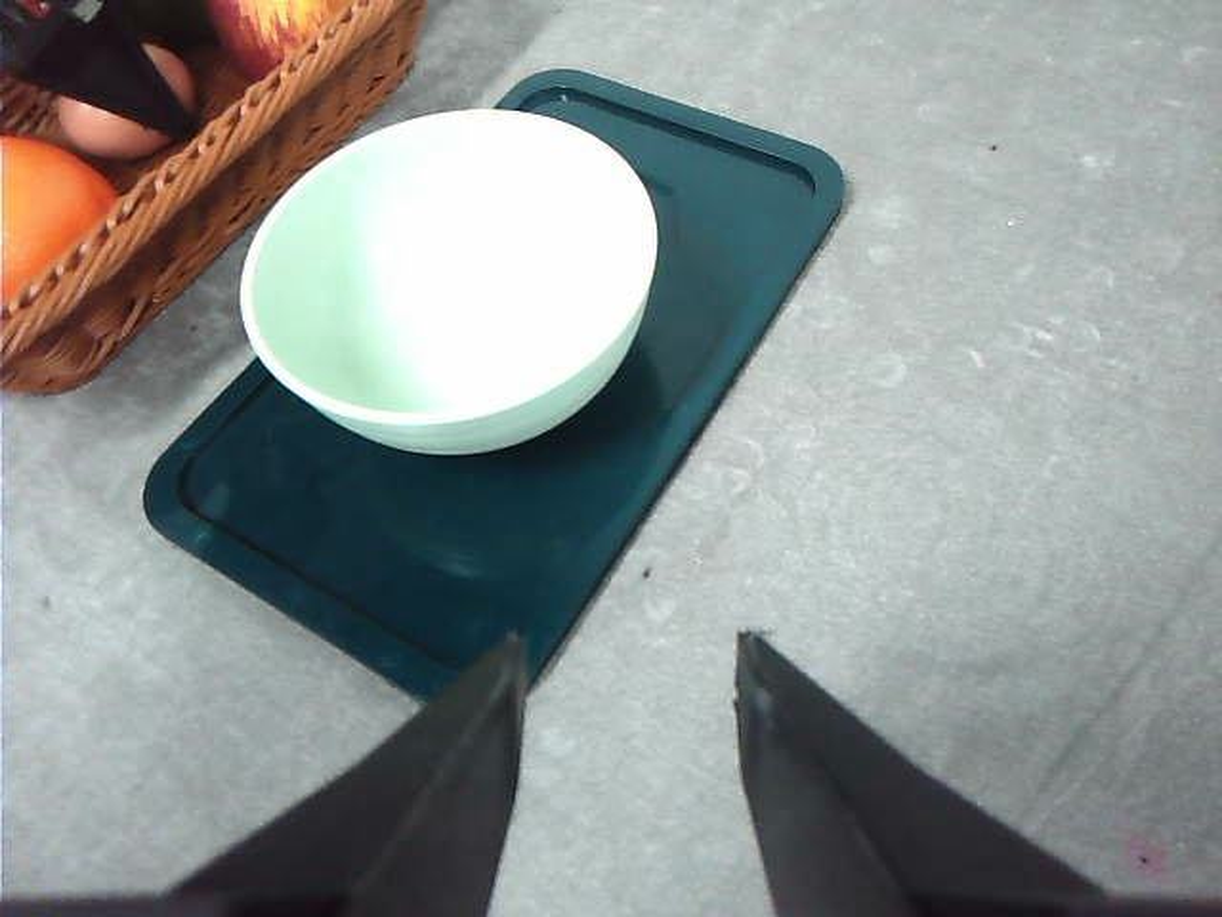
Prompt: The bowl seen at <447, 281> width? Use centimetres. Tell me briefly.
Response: 12.9 centimeters, roughly.

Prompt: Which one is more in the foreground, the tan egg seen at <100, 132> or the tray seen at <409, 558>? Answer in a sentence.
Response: The tray is the nearer one.

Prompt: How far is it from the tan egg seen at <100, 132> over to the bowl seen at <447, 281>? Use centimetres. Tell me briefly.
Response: About 17.3 centimeters, straight-line.

